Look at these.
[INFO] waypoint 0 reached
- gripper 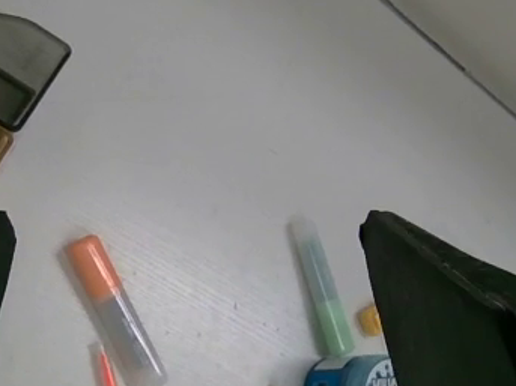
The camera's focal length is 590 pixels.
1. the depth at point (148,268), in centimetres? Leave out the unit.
44.5
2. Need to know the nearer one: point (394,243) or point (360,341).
point (394,243)
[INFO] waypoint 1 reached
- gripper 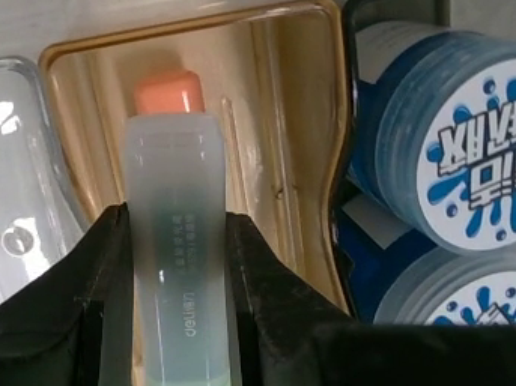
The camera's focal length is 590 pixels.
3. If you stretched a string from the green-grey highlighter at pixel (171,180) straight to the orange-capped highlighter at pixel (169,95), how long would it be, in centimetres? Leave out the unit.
7.1
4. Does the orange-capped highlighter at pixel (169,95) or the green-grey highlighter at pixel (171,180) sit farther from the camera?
orange-capped highlighter
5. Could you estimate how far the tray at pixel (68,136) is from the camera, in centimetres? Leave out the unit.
21.3
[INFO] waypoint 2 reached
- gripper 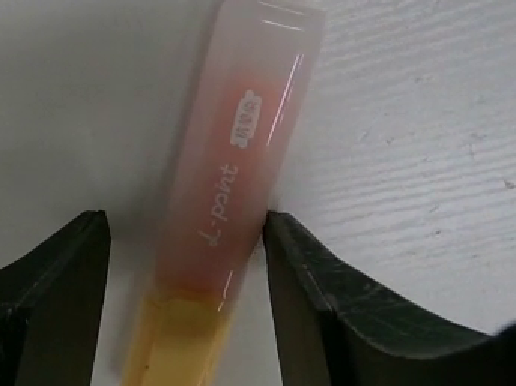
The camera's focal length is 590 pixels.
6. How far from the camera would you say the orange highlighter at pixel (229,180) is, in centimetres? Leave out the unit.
14.1
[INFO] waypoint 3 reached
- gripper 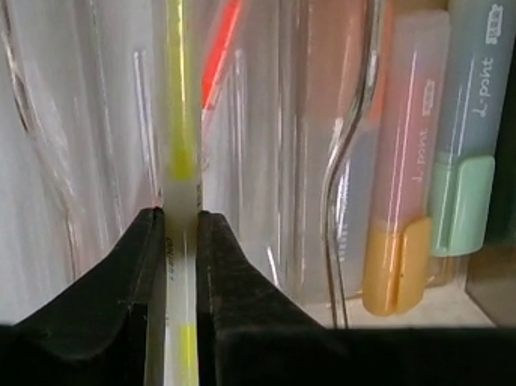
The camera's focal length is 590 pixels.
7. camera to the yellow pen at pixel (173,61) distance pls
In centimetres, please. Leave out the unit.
12.9
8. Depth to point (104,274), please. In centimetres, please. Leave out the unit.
9.8
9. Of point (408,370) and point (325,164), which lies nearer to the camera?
point (408,370)
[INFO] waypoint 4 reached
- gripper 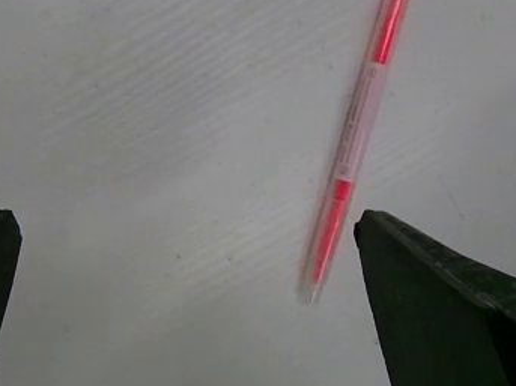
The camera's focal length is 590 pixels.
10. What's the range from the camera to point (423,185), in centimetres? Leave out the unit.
25.5
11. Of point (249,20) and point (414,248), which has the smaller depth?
point (414,248)
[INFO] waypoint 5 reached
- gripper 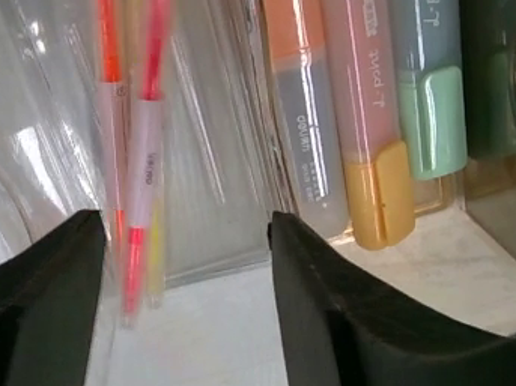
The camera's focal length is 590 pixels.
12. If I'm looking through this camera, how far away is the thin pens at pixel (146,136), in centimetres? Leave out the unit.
19.9
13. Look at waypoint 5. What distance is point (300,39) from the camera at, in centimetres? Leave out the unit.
18.3
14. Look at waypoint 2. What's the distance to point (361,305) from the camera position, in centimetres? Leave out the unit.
8.7
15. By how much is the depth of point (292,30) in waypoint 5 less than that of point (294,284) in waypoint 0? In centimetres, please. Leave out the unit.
33.3
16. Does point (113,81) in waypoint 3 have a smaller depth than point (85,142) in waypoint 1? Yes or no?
yes
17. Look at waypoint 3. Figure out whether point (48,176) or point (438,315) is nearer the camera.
point (48,176)
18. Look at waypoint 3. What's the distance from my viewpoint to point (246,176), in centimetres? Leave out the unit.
21.5
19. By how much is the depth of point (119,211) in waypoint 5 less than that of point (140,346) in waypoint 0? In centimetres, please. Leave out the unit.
21.1
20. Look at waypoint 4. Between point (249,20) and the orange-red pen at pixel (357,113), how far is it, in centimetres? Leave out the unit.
5.6
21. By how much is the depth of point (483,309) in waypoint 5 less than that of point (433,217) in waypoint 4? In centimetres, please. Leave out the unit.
5.3
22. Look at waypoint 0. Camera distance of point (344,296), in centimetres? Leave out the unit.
54.1
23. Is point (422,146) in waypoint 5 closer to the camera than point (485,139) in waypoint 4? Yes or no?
yes
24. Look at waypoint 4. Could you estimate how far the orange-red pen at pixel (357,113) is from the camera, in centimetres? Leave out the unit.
23.4
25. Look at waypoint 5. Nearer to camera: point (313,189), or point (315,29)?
point (315,29)
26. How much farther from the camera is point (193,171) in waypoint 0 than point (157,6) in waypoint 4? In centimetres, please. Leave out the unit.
28.3
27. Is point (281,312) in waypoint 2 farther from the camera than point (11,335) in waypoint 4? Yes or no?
no
